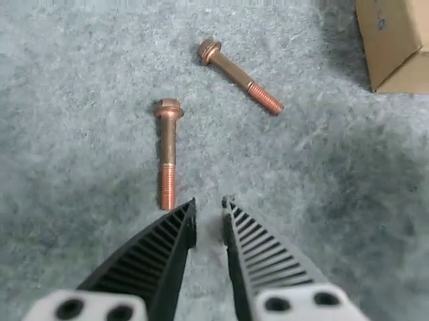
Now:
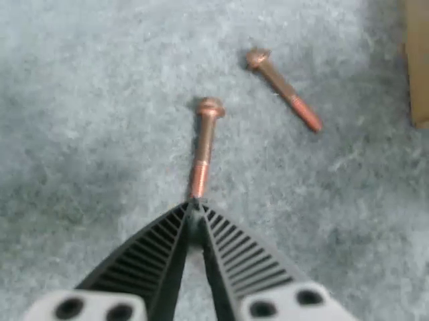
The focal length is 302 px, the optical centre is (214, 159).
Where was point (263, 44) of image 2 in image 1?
[214, 36]
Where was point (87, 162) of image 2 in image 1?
[56, 183]
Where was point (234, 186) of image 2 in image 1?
[204, 182]
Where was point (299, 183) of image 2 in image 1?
[268, 168]
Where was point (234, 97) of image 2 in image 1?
[192, 95]
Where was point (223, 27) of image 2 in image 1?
[172, 25]
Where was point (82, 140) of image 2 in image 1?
[47, 162]
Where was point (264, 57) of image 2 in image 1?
[215, 49]
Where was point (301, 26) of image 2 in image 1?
[249, 12]
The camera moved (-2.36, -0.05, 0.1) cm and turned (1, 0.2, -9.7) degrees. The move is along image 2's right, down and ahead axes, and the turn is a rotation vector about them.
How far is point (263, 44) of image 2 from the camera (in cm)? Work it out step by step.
Match in image 1: (214, 36)
Lens distortion: small
With the camera's turn undone = (214, 36) rotated by (-1, -0.2, 9.7) degrees = (233, 44)
Disparity in x = 233 - 263 = -30 px
Pixels from centre = 233 - 214 = 19 px
Depth = (focal length * move right - pixels from centre * move ahead) / disparity = (302 * (-2.36) - 19 * 0.1) / (-30) = (-712.72 - 1.9) / (-30) = -714.62 / (-30) = 23.8 cm
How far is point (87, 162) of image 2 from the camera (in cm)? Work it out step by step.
Match in image 1: (56, 183)
Lens distortion: small
With the camera's turn undone = (56, 183) rotated by (-1, -0.2, 9.7) degrees = (52, 161)
Disparity in x = 52 - 87 = -35 px
Pixels from centre = 52 - 214 = -162 px
Depth = (focal length * move right - pixels from centre * move ahead) / disparity = (302 * (-2.36) - (-162) * 0.1) / (-35) = (-712.72 - (-16.2)) / (-35) = -696.52 / (-35) = 19.9 cm
